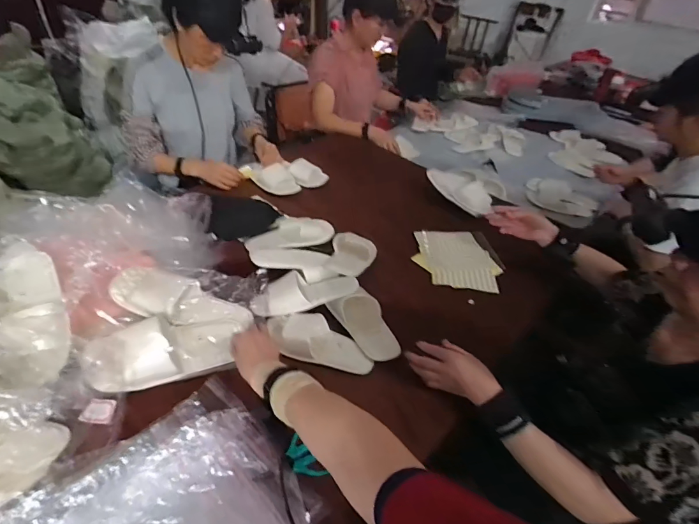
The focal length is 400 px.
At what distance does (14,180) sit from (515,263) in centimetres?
213.5

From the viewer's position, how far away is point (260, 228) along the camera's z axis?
104.9cm

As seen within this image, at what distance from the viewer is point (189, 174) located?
4.006 ft

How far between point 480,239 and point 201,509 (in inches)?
38.14

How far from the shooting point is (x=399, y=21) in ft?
5.99

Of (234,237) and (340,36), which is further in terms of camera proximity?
(340,36)

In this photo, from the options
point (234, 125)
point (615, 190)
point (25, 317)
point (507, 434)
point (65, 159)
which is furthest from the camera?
point (65, 159)

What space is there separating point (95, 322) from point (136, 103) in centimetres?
75.6

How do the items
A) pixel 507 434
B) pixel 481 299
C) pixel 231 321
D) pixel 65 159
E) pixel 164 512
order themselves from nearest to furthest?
pixel 164 512 → pixel 507 434 → pixel 231 321 → pixel 481 299 → pixel 65 159

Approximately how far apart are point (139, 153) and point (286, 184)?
0.46 metres

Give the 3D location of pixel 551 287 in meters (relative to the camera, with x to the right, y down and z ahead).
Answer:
(0.530, 0.067, 1.078)

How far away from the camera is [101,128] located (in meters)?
2.43

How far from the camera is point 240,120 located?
141.2 centimetres

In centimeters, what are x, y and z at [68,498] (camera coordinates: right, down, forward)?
(-36.1, 30.4, 49.0)

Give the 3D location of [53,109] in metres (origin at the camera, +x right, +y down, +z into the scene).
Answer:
(-1.614, -0.830, 2.130)

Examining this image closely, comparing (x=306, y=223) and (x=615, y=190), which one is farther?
(x=615, y=190)

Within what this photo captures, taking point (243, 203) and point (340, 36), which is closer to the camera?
point (243, 203)

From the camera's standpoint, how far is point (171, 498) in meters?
0.51

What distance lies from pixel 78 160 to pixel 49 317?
5.925 ft

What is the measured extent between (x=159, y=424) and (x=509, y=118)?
248.4 centimetres

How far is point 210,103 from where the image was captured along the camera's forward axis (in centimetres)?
126.9

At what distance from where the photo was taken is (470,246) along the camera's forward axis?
3.529 ft

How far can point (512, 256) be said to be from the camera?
1.12 metres
